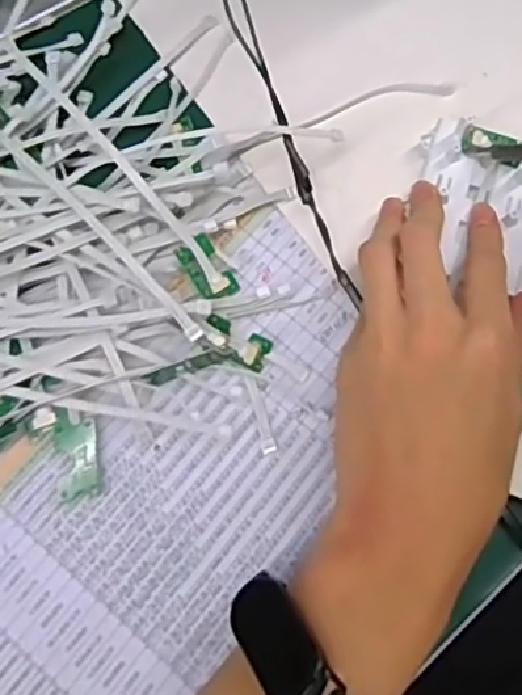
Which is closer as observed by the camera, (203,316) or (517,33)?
(203,316)

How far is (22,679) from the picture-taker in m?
0.332

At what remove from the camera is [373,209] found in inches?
13.66

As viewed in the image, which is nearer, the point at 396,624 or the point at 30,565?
the point at 396,624

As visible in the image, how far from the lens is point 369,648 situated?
0.900ft

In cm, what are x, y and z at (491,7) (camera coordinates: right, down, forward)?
(12.9, -19.2, 37.4)

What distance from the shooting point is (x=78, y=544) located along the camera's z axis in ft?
1.114

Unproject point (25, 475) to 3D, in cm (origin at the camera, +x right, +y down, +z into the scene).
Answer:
(-9.1, 4.6, 34.5)

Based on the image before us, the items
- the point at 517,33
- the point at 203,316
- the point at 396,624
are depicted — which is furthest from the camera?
the point at 517,33

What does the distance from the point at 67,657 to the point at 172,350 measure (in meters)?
0.117

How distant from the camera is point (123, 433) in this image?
342mm

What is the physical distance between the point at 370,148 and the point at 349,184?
24 mm

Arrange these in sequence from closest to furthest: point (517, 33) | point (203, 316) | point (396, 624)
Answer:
point (396, 624) < point (203, 316) < point (517, 33)

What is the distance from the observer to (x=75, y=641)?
333 mm

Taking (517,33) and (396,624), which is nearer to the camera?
(396,624)

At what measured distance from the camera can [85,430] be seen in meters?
0.343

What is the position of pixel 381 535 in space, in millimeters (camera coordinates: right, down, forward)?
(45, 64, 283)

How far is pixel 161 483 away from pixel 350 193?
15.1cm

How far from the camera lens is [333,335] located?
34.7 centimetres

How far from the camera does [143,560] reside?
1.104 ft

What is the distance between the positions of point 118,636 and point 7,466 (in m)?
0.080

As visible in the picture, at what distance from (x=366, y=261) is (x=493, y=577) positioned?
13.9 centimetres

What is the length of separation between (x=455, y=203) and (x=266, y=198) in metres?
0.092
